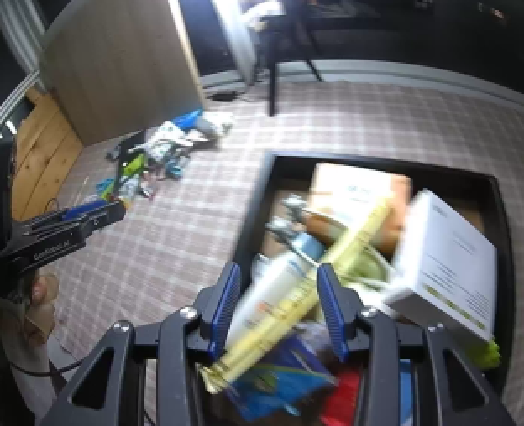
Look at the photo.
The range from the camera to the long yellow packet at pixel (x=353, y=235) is 20 centimetres.
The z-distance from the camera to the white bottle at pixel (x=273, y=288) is 20 centimetres.
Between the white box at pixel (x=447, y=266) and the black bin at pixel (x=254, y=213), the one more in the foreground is the white box.
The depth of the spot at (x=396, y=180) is 22 centimetres.
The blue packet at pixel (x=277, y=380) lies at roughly 17 centimetres from the camera.
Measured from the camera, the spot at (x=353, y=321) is 7 centimetres away.
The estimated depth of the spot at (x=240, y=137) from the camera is 40 centimetres.
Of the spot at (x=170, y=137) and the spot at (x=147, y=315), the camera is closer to the spot at (x=147, y=315).
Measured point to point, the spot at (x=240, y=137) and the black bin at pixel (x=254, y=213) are 20 centimetres apart.
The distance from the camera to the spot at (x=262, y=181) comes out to 28 centimetres.
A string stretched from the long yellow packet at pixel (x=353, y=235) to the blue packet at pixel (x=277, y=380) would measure 15 centimetres.
